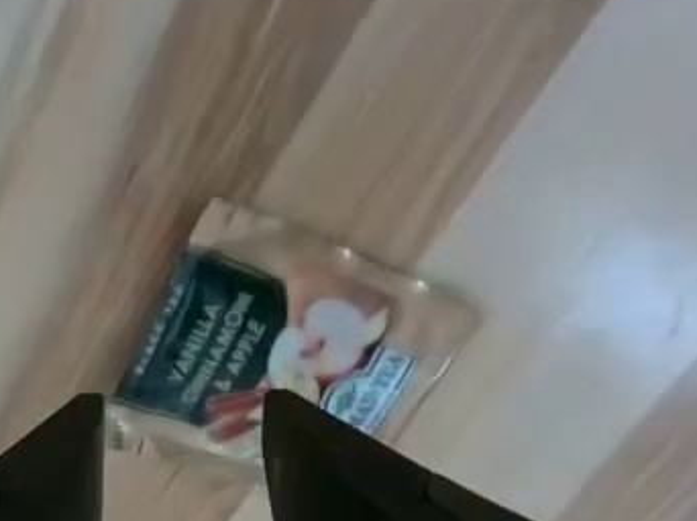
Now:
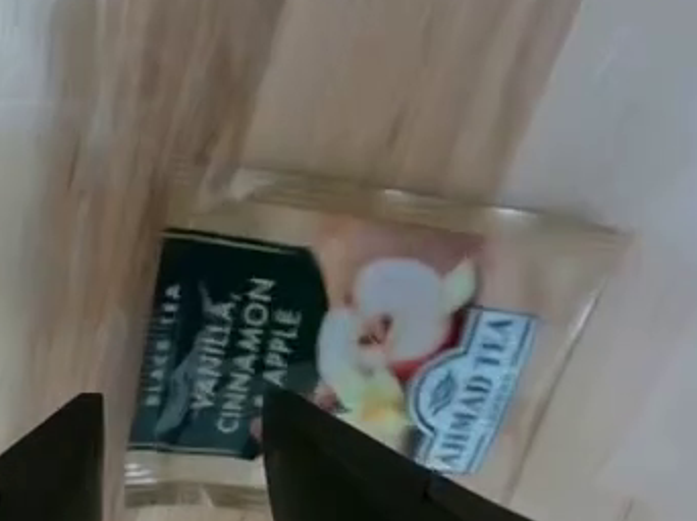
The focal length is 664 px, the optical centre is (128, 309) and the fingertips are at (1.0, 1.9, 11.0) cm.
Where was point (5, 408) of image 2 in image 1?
[22, 349]
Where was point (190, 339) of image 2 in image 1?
[181, 327]
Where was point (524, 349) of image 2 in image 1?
[405, 379]
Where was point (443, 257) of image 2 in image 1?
[368, 305]
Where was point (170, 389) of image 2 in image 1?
[154, 363]
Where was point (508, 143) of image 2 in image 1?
[431, 232]
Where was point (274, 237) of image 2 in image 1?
[262, 266]
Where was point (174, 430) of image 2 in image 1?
[149, 395]
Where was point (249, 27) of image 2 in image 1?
[281, 117]
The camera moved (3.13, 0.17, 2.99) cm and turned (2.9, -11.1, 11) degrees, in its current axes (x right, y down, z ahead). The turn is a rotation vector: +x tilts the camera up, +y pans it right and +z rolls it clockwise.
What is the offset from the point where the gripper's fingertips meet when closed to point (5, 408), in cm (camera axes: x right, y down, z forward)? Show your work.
Same point in image 1: (22, 349)
Lens distortion: small
Corrected for the turn = (22, 349) rotated by (-2.9, 11.1, -11) degrees = (163, 389)
Disparity in x = 163 - 5 = 158 px
Pixels from centre = 163 - 128 = 35 px
Depth = (focal length × move right - pixels from centre × move ahead) / disparity = (664 × 3.13 - 35 × 2.99) / 158 = (2078.32 - 104.65) / 158 = 1973.67 / 158 = 12.5 cm
Right of the camera = (x - centre x) × depth / focal length = (5 - 128) × 12.5 / 664 = -2.3 cm
Down from the camera = (y - centre y) × depth / focal length = (408 - 309) × 12.5 / 664 = 1.9 cm
From the fingertips = (right, down, depth) - fingertips = (-2.3, 1.9, 12.5) - (1.0, 1.9, 11.0) = (-3.3, 0.0, 1.5) cm
Between the fingers? maybe
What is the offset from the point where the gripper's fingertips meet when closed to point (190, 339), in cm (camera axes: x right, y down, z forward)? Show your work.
Same point in image 1: (181, 327)
Lens distortion: small
Corrected for the turn = (181, 327) rotated by (-2.9, 11.1, -11) degrees = (320, 338)
Disparity in x = 320 - 190 = 130 px
Pixels from centre = 320 - 128 = 192 px
Depth = (focal length × move right - pixels from centre × move ahead) / disparity = (664 × 3.13 - 192 × 2.99) / 130 = (2078.32 - 574.08) / 130 = 1504.24 / 130 = 11.6 cm
Right of the camera = (x - centre x) × depth / focal length = (190 - 128) × 11.6 / 664 = 1.1 cm
Down from the camera = (y - centre y) × depth / focal length = (339 - 309) × 11.6 / 664 = 0.5 cm
From the fingertips = (right, down, depth) - fingertips = (1.1, 0.5, 11.6) - (1.0, 1.9, 11.0) = (0.1, -1.4, 0.6) cm
Between the fingers? maybe
